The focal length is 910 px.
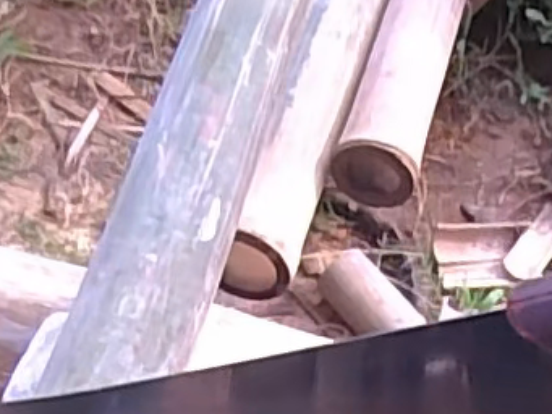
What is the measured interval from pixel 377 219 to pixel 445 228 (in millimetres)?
68

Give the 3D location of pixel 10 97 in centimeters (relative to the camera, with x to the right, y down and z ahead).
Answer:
(-27.9, -11.4, 99.8)

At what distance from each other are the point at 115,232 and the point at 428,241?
39.3 centimetres

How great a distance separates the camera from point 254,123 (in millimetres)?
594

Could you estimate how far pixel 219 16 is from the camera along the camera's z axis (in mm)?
612

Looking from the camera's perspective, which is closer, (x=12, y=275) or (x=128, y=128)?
(x=12, y=275)

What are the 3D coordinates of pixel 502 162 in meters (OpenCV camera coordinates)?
(0.234, -0.046, 0.937)

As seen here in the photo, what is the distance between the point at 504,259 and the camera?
2.752 feet

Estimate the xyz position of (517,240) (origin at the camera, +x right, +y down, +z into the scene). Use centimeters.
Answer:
(22.9, 3.1, 85.3)

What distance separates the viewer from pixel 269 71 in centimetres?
61.4

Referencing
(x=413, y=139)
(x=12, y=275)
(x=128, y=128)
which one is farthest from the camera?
(x=128, y=128)

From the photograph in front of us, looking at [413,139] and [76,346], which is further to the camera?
[413,139]

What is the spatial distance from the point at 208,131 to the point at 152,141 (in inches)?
1.33

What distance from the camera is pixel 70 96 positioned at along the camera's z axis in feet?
3.27

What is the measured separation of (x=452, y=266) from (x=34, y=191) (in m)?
0.42

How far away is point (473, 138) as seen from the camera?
0.96 meters

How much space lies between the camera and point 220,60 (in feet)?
1.95

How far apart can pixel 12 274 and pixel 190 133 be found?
0.627 ft

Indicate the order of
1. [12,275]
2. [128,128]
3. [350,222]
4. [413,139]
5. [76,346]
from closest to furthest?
[76,346] < [12,275] < [413,139] < [350,222] < [128,128]

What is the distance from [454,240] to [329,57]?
203mm

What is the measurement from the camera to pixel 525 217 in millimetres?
891

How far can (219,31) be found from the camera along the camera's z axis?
1.987 ft
